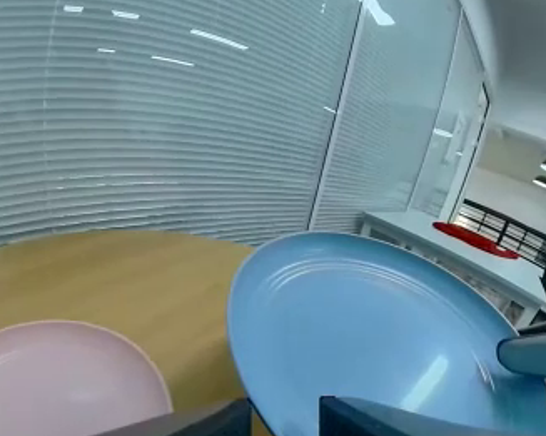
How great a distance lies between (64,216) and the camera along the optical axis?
555 mm

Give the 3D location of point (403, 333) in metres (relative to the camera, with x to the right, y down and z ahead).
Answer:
(0.093, 0.079, 0.153)

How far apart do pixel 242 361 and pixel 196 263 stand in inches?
16.40

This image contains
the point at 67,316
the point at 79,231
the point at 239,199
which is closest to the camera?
the point at 67,316

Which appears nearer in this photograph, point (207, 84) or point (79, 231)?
point (79, 231)

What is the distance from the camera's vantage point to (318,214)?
1195mm

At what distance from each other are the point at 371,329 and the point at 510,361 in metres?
0.12

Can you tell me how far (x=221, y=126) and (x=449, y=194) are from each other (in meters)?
3.02

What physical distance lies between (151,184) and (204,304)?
45.6 centimetres

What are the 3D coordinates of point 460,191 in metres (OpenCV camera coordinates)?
(2.595, -0.489, 3.107)

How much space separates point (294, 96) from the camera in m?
0.91

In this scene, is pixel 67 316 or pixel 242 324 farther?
pixel 67 316

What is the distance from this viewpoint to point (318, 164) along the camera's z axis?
1094 millimetres

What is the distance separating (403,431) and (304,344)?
90mm

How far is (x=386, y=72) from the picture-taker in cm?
118.7

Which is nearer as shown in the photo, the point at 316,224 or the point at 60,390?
the point at 60,390

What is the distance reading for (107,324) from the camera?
28.9cm

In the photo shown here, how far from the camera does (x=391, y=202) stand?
1.69 metres

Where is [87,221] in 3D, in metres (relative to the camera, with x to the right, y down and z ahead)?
(-0.487, -0.012, 0.597)

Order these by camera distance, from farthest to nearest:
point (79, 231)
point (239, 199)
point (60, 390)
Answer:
point (239, 199), point (79, 231), point (60, 390)

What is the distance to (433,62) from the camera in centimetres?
147.9

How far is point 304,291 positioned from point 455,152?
3.01 m

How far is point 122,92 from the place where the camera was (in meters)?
0.57
